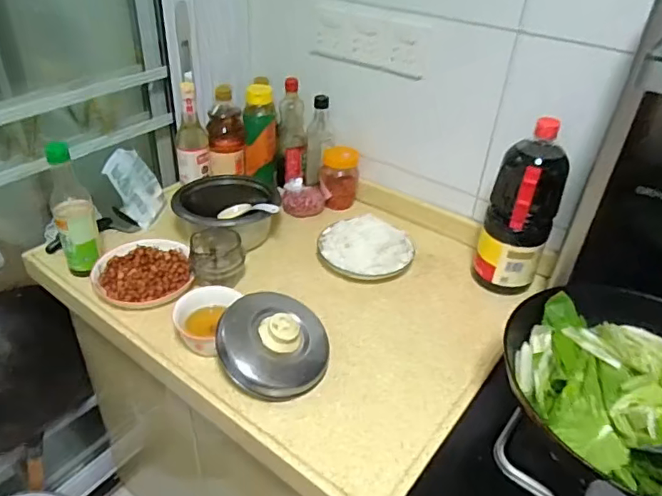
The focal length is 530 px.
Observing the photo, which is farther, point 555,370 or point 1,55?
point 1,55

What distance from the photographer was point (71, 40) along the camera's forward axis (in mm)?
1649

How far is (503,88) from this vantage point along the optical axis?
91.0 cm

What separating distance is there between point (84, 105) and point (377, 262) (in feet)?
2.121

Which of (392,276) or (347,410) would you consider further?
(392,276)

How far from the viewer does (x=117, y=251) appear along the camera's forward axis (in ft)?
3.057

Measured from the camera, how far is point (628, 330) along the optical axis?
72.6cm

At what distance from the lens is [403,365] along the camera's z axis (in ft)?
2.646

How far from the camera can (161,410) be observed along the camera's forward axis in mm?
1373

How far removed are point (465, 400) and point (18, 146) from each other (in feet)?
2.869

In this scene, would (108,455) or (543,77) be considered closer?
(543,77)

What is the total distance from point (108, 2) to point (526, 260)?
1.503 metres

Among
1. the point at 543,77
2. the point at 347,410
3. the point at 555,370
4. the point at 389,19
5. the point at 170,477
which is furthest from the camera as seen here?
the point at 170,477

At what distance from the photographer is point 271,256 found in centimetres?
100.1

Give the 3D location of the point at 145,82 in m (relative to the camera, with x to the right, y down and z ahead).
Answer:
(-0.394, -0.353, 1.115)

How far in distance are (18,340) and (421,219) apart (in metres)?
0.832

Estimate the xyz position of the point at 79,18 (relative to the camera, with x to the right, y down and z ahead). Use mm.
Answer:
(-783, -714, 1618)

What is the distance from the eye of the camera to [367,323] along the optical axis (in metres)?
0.873

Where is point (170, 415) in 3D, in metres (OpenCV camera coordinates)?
(-0.421, 0.439, 1.374)

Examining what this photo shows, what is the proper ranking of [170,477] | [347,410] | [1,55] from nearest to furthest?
[347,410], [1,55], [170,477]

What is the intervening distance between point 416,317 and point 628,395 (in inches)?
13.18

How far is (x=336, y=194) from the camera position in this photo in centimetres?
112.6

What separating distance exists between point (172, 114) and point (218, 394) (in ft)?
2.206
